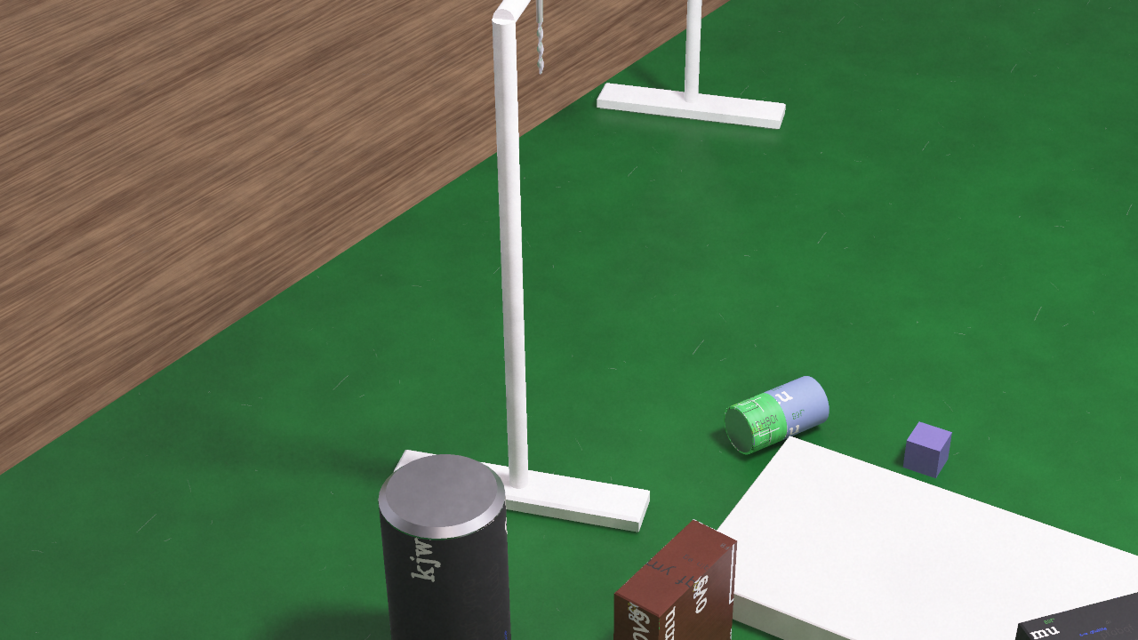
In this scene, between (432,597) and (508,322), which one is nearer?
(432,597)

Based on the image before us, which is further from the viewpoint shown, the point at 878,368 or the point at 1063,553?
the point at 878,368

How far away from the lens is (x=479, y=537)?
2.854ft

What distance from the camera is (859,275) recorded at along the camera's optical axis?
49.95 inches

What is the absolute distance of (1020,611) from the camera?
0.951m

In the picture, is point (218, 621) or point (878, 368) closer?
point (218, 621)

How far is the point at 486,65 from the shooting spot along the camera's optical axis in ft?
9.592

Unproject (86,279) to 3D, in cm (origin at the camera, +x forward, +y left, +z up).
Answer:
(238.7, 67.5, 5.7)

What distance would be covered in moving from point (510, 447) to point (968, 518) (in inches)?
10.90

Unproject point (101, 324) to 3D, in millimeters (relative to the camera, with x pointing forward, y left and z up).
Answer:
(2296, 629, -7)

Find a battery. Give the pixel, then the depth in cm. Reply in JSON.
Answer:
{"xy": [776, 414], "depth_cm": 108.6}

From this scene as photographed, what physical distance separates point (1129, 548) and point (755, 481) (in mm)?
226

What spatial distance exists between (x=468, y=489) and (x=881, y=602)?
248 mm

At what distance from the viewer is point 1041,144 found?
4.688 feet

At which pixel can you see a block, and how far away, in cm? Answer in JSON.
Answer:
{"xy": [927, 450], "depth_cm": 106.9}

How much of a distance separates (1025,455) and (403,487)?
1.419 ft

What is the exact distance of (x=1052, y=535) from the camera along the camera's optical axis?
3.285 ft

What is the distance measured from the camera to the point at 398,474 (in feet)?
2.940

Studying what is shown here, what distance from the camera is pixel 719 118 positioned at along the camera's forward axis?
4.790 feet
